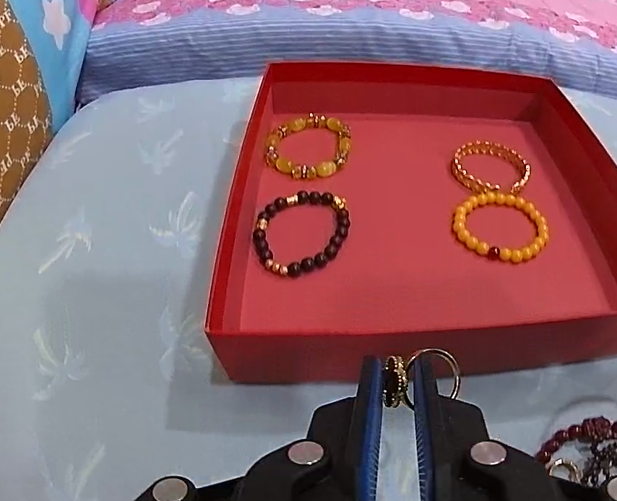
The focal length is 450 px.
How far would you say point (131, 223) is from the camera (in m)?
0.289

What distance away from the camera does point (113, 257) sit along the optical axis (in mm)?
270

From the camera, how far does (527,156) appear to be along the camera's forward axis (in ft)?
1.047

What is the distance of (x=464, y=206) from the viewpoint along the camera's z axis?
27.6 cm

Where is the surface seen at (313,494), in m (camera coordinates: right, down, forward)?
(-0.001, 0.042, 0.069)

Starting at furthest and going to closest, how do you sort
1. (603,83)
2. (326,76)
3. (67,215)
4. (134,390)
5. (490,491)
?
(603,83) → (326,76) → (67,215) → (134,390) → (490,491)

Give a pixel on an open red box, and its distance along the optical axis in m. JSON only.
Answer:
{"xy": [396, 264], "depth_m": 0.255}

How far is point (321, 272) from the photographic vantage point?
9.97 inches

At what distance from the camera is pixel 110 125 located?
14.72 inches

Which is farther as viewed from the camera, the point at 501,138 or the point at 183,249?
the point at 501,138

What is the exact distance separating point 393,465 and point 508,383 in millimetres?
74

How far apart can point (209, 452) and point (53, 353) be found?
113 millimetres

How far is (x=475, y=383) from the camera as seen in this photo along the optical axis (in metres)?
0.204

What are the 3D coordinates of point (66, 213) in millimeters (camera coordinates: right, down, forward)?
(-185, -27, 300)

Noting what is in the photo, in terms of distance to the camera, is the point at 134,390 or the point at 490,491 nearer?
the point at 490,491

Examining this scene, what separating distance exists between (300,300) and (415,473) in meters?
0.109

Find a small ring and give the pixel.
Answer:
[394,388]

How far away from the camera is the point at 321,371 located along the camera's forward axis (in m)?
0.198

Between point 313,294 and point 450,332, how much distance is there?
9.0cm
